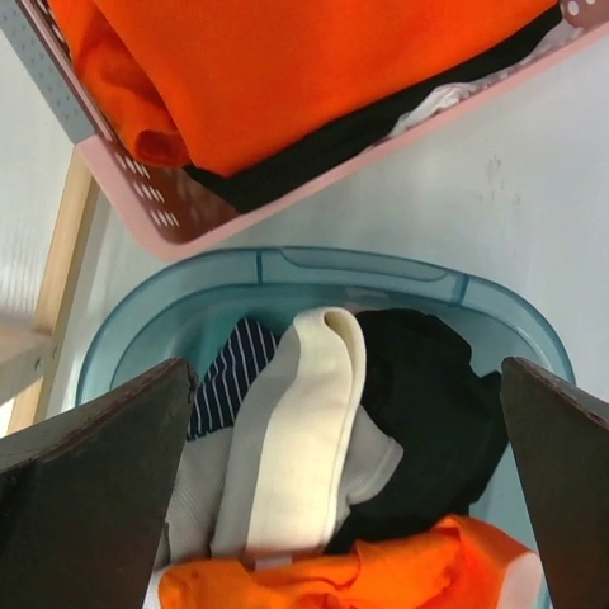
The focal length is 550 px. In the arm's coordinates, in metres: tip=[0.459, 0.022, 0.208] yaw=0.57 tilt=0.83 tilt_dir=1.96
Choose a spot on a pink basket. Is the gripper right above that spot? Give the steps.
Pink basket: pixel (196, 209)
Going straight down, the gripper lands at: (296, 321)
Gap right in the picture ≈ -0.050 m
Gap up in the picture ≈ 0.058 m
Picture right, in the arm's axes = (cos(yaw), sin(yaw)) = (cos(0.57), sin(0.57)) = (0.842, 0.540)
Picture up, in the arm's axes = (-sin(yaw), cos(yaw)) = (-0.540, 0.842)
Move = gap right × picture right + gap up × picture up = -0.050 × (0.842, 0.540) + 0.058 × (-0.540, 0.842) = (-0.073, 0.022) m
New position = tip + move = (0.459, 0.022) + (-0.073, 0.022) = (0.386, 0.044) m
Length of the move = √((-0.073)² + 0.022²) = 0.076 m
Lined up (within 0.02 m)? 0.076 ≥ 0.02, so no
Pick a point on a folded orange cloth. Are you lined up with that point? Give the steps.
Folded orange cloth: pixel (297, 64)
Going straight down, the gripper lands at: (296, 321)
Gap right in the picture ≈ 0.000 m
Gap up in the picture ≈ 0.118 m
Picture right, in the arm's axes = (cos(yaw), sin(yaw)) = (cos(0.57), sin(0.57)) = (0.842, 0.540)
Picture up, in the arm's axes = (-sin(yaw), cos(yaw)) = (-0.540, 0.842)
Move = gap right × picture right + gap up × picture up = 0.000 × (0.842, 0.540) + 0.118 × (-0.540, 0.842) = (-0.064, 0.099) m
New position = tip + move = (0.459, 0.022) + (-0.064, 0.099) = (0.395, 0.121) m
Length of the move = √((-0.064)² + 0.099²) = 0.118 m
Lined up (within 0.02 m)? 0.118 ≥ 0.02, so no
